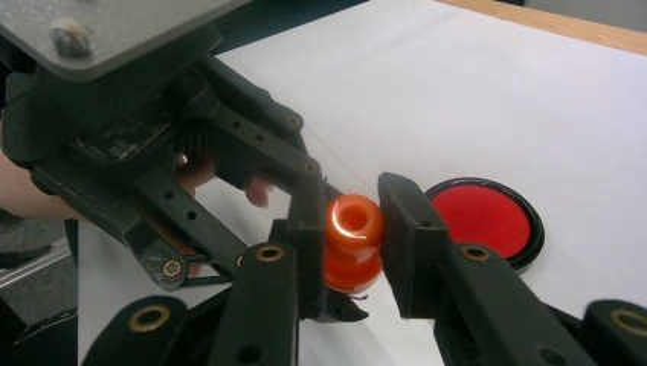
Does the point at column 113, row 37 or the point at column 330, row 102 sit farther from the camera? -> The point at column 330, row 102.
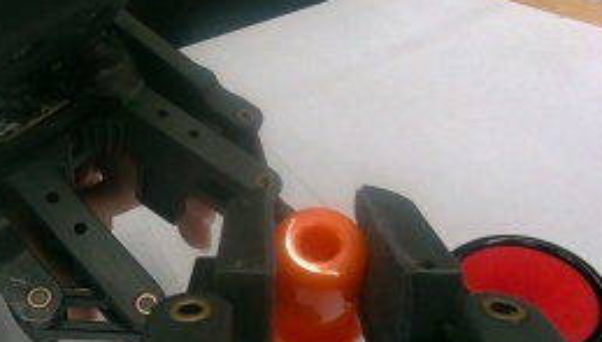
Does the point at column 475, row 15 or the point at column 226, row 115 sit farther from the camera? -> The point at column 475, row 15.
